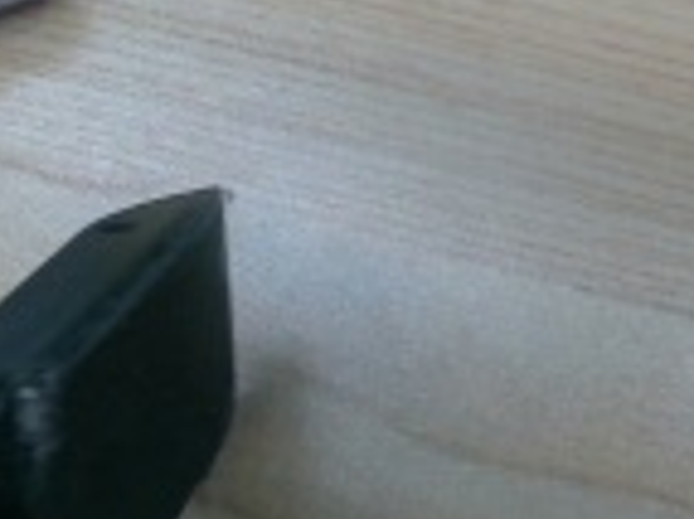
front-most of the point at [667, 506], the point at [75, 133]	The point at [667, 506].
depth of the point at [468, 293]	11 cm.
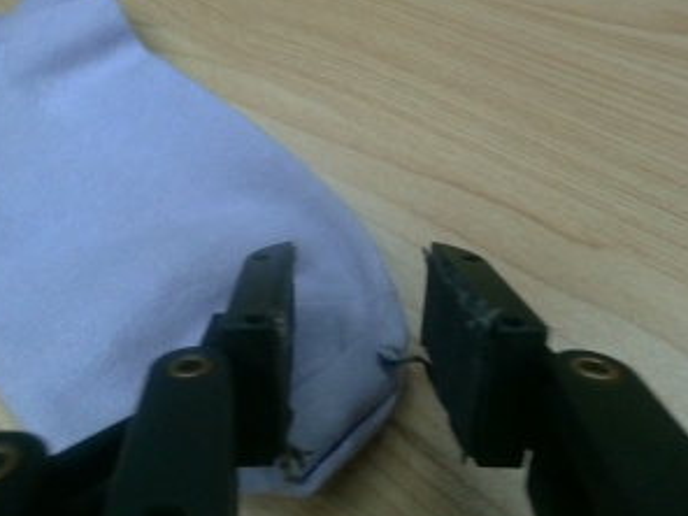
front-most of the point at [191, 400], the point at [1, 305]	The point at [191, 400].
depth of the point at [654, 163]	15 cm.
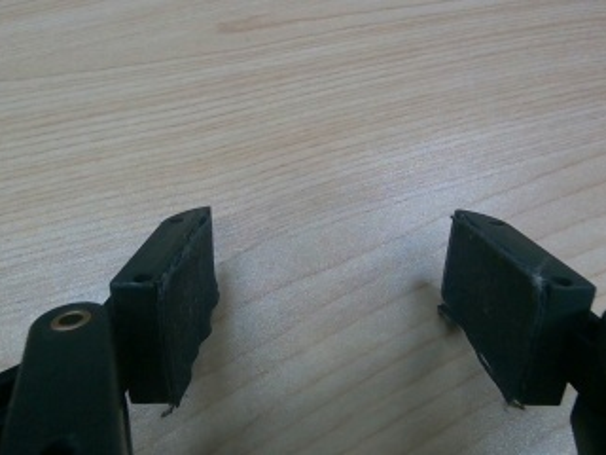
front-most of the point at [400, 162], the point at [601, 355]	The point at [601, 355].
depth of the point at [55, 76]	14 cm.
